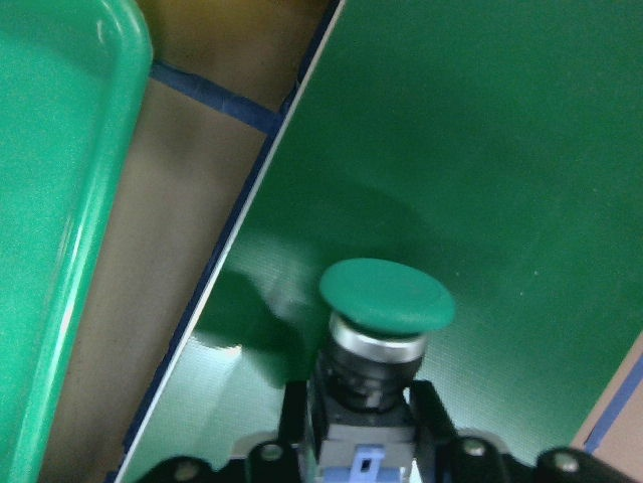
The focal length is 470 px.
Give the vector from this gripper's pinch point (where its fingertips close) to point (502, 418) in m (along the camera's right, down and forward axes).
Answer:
(0.056, 0.009, 0.016)

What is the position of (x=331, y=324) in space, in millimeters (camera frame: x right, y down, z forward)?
(2, 24, 133)

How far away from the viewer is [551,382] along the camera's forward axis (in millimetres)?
174

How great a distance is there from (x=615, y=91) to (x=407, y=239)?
0.084 m

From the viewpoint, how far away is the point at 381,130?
0.479 feet

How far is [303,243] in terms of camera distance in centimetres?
15.1

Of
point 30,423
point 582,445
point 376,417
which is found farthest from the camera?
point 582,445

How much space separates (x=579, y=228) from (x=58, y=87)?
207 millimetres

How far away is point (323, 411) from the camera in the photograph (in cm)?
13.4

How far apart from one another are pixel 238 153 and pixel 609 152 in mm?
143

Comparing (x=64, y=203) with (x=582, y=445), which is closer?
(x=64, y=203)

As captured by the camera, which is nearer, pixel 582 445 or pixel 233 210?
pixel 233 210

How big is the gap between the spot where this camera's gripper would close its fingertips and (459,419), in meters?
0.042

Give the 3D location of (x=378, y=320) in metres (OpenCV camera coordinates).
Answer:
(0.015, 0.021, 0.125)

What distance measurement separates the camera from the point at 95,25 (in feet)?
0.578

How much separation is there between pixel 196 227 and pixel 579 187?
0.508 feet

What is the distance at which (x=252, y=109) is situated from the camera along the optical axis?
20.4cm

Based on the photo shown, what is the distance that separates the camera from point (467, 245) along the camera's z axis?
0.521 ft

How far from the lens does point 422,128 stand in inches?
5.81

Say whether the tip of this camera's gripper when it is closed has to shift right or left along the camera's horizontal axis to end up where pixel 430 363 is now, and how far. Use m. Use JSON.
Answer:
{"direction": "right", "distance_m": 0.027}

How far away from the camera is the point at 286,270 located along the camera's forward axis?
6.01 inches

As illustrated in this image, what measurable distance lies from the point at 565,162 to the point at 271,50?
0.124m

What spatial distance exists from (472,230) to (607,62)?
0.225 feet

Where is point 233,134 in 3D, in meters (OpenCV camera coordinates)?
(-0.039, -0.047, 0.205)

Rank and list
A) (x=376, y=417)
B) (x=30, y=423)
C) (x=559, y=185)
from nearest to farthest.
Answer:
(x=376, y=417)
(x=559, y=185)
(x=30, y=423)

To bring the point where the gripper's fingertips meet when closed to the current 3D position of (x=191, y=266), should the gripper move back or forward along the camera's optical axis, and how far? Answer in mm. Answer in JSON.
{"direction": "forward", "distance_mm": 56}

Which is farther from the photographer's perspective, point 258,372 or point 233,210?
point 233,210
